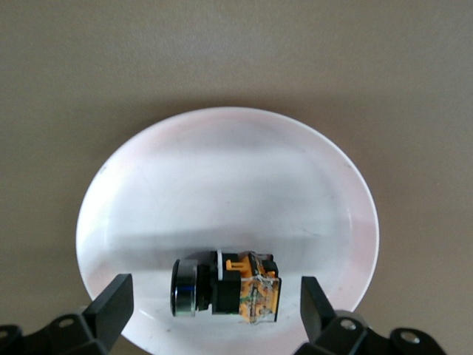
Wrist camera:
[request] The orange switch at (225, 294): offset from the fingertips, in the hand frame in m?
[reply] right by 0.003, down by 0.010 and forward by 0.005
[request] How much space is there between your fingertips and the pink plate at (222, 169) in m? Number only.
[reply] 0.066
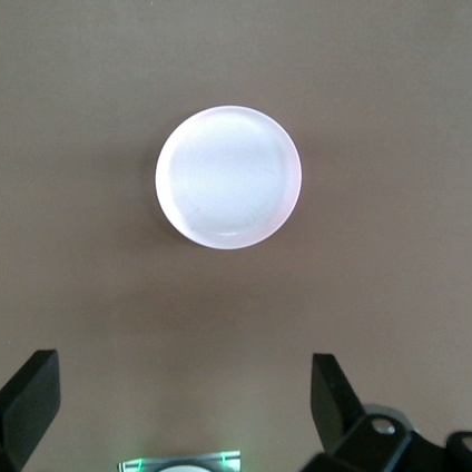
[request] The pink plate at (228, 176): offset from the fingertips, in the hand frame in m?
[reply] right by 0.029, up by 0.052 and forward by 0.406
